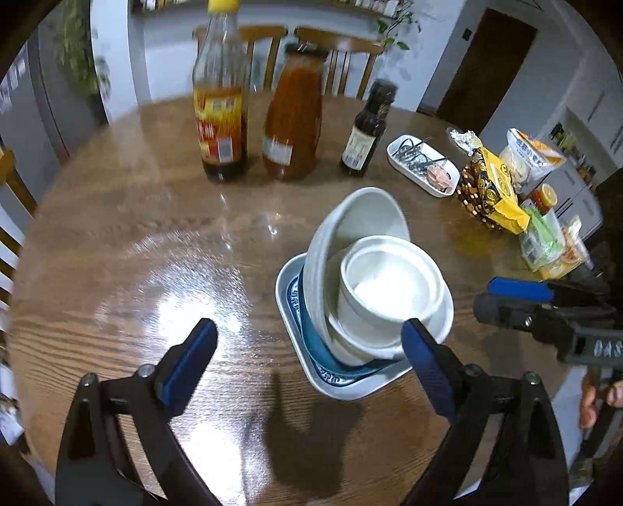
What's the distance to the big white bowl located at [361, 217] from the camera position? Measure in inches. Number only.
7.7
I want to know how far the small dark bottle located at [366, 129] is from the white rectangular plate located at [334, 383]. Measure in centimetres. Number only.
30.4
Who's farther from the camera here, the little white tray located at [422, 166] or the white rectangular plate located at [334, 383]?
little white tray
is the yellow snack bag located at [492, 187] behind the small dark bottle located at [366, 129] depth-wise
yes
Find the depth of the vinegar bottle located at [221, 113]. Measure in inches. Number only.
8.3
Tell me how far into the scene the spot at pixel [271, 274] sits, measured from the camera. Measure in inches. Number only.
9.8
